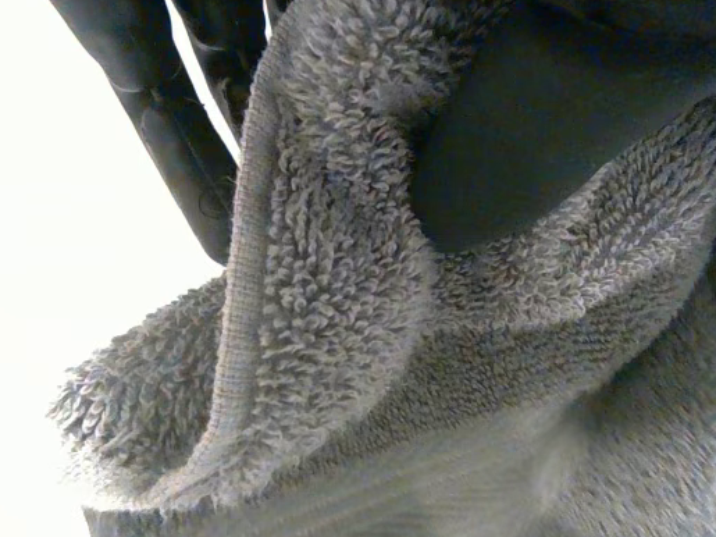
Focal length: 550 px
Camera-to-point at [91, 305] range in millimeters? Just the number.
549
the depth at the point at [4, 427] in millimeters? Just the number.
421
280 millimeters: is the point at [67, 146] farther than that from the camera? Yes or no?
yes
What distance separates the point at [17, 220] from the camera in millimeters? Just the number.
568
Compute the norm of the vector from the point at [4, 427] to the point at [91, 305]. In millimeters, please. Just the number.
153
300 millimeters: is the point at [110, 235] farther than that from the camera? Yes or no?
yes
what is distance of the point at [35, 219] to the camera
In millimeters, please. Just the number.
575
